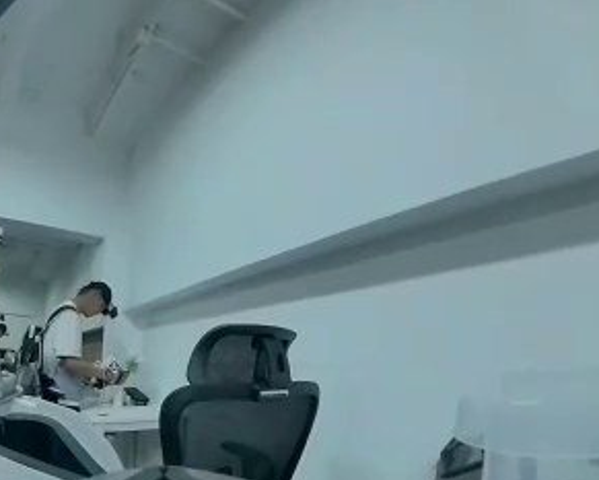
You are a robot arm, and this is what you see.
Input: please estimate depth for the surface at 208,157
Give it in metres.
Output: About 1.747 metres from the camera.
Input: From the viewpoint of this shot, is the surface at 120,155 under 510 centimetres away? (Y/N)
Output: Y
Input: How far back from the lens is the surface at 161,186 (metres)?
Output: It's roughly 2.095 metres from the lens.
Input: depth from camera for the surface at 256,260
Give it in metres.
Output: It's roughly 1.315 metres from the lens.
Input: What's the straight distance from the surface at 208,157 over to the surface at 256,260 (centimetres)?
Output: Close to 77.1 centimetres.
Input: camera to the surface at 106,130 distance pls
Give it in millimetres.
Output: It's about 2457 millimetres away.
